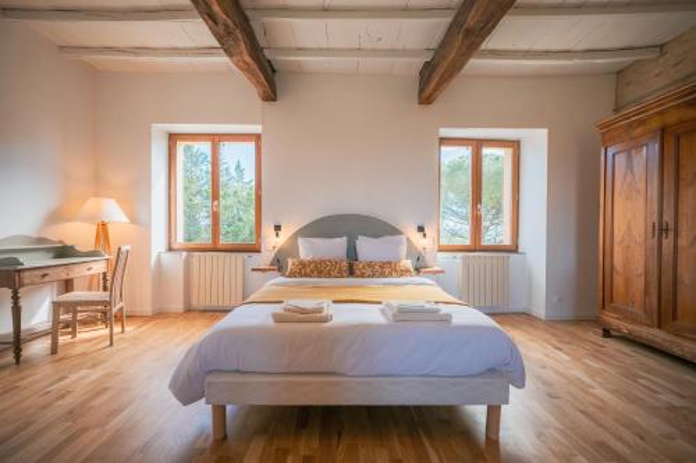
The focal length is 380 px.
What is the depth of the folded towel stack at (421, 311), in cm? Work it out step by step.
Edges: (382, 312), (449, 313)
Actual span ≈ 37.7 cm
Span in the image = sqrt((449 - 382)^2 + (313 - 312)^2) = 67 px
Distance from the camera = focal length * actual span / span in the image = 380 * 37.7 / 67 = 213.8 cm
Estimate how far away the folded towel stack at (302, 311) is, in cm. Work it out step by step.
Edges: (272, 313), (332, 313)
Actual span ≈ 34.2 cm
Span in the image = 332 - 272 = 60 px
Distance from the camera = focal length * actual span / span in the image = 380 * 34.2 / 60 = 216.6 cm
